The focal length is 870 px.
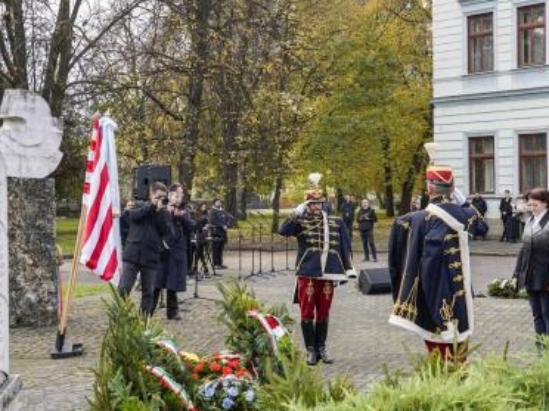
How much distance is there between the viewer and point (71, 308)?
565 inches

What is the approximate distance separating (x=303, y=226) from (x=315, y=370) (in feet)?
18.3

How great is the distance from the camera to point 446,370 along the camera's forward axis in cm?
339

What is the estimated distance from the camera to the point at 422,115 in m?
37.7

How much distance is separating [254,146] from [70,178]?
1455 centimetres

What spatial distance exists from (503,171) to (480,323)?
64.0 feet

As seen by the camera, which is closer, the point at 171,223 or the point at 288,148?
the point at 171,223

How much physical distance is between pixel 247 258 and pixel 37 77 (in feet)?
32.8

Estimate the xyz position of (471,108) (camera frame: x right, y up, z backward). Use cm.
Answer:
(708, 351, -3089)

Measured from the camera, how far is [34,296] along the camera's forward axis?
12.7 meters

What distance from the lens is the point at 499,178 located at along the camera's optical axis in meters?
30.2

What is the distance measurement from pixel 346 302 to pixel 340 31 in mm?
20585

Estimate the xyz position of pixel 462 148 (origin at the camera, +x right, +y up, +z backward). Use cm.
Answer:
(684, 210, -3130)

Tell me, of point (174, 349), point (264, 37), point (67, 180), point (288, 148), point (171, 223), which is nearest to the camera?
point (174, 349)

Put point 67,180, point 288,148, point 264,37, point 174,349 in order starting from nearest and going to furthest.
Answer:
point 174,349, point 264,37, point 288,148, point 67,180

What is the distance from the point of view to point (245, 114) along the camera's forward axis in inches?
936

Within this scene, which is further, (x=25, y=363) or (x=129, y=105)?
(x=129, y=105)

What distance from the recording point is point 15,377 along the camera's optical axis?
5687 millimetres

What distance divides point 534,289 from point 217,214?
14.9 metres

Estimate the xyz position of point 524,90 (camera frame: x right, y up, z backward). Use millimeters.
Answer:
(8513, 3927, -29135)

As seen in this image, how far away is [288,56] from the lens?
25175mm

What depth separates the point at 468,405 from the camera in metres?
2.84

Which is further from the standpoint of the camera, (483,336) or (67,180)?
(67,180)
